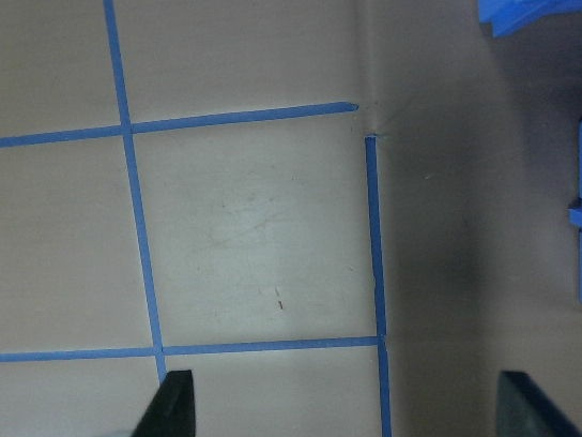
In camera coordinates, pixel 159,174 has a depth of 50.1 centimetres.
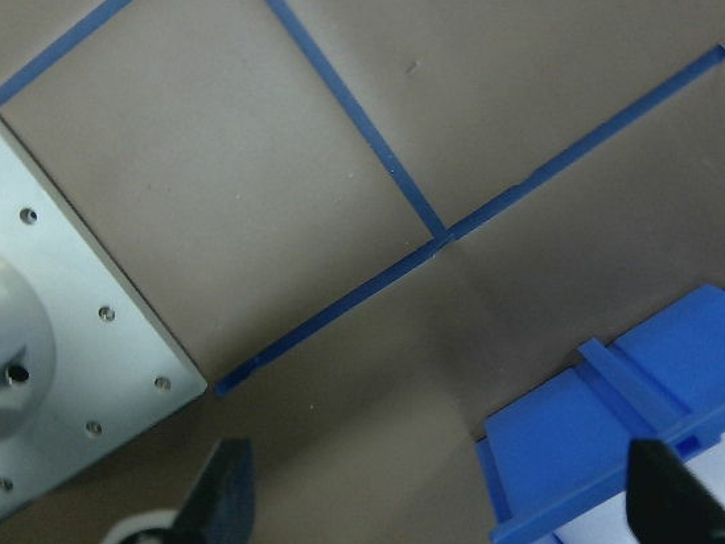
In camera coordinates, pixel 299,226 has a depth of 39.8 centimetres.
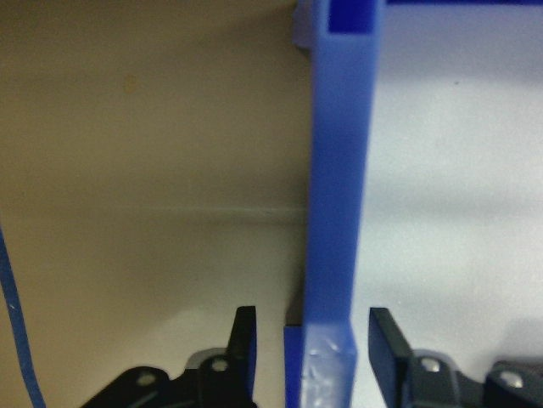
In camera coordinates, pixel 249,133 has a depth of 21.0 centimetres.
